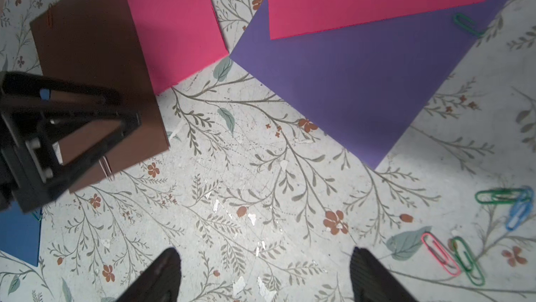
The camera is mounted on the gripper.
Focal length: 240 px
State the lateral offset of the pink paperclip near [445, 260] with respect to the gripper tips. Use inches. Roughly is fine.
5 in to the right
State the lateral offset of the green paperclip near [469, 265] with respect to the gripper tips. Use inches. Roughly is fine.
5 in to the right
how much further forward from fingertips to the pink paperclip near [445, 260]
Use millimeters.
around 46 mm
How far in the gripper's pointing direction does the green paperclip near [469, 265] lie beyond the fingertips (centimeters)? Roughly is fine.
around 4 cm
